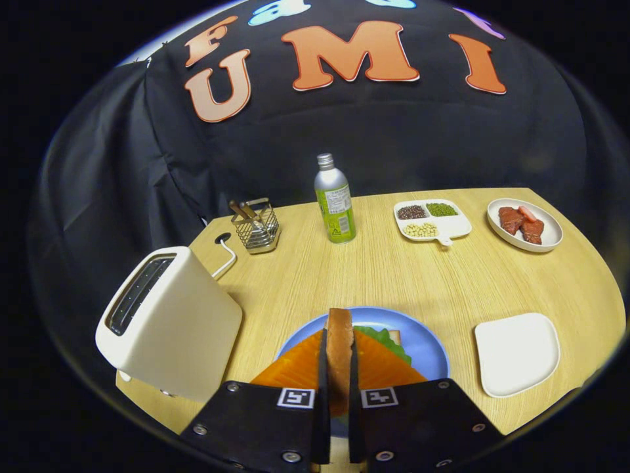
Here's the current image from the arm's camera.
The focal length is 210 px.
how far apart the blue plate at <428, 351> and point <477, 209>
approx. 43.5 cm
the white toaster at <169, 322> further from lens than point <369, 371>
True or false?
true
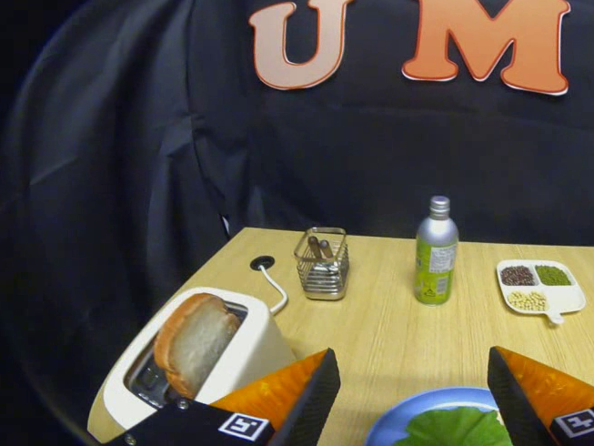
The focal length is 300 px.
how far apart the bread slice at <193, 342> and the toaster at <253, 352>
approx. 5.4 cm
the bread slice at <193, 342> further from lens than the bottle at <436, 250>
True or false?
false
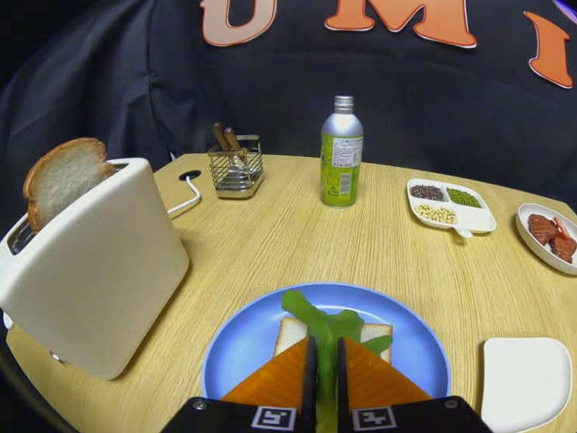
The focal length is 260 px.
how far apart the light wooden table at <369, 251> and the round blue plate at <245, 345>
approx. 21.0 cm
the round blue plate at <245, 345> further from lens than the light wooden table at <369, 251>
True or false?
false
